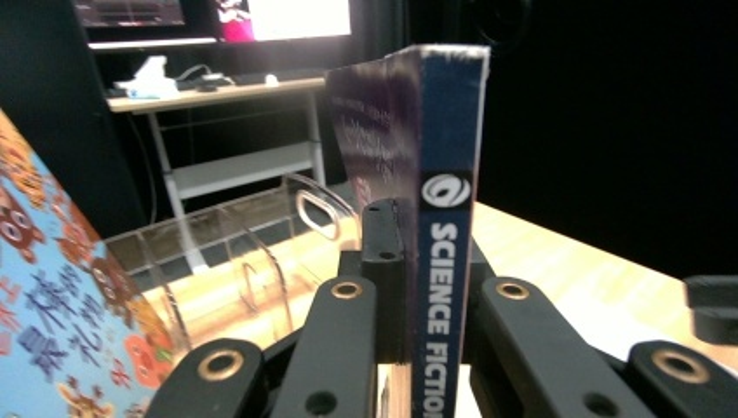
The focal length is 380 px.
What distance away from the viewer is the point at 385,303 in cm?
7.9

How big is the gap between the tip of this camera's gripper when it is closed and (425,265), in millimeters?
53

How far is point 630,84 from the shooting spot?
111.1 cm

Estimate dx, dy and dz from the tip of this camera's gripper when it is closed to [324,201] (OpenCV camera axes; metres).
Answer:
(-0.055, -0.016, 0.266)

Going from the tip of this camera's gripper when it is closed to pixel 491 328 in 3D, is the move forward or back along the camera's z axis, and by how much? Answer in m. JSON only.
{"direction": "back", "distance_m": 0.045}

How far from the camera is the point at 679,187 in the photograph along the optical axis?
107.5 cm

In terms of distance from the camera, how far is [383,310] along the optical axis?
8.0 cm

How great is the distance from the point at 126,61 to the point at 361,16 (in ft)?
4.284

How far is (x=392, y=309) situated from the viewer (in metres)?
0.080

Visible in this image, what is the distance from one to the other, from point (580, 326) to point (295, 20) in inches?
69.43

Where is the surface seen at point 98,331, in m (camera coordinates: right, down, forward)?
(-0.185, 0.083, 0.255)

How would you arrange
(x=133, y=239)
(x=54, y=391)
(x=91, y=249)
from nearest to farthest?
1. (x=54, y=391)
2. (x=91, y=249)
3. (x=133, y=239)

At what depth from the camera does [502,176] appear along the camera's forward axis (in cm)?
159.6

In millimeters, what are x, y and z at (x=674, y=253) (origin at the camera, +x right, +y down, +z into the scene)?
(920, 131, 1132)

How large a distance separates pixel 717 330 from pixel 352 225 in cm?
27.2

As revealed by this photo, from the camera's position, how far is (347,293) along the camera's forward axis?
0.074 meters

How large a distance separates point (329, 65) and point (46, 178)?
2.067 meters

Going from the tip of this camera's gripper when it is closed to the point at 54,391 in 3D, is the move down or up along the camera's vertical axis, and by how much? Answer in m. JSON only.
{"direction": "down", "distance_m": 0.083}

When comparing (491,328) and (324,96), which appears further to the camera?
(324,96)

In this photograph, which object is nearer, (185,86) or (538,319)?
(538,319)

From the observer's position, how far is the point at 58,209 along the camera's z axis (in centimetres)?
28.4

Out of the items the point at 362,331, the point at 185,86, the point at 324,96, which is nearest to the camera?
the point at 362,331

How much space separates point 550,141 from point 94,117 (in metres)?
1.619

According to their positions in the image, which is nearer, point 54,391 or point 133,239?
point 54,391

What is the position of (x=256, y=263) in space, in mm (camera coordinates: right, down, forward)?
(-115, 55, 384)

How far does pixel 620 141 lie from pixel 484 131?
53.7 cm

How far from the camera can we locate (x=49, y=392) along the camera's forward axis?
0.606ft
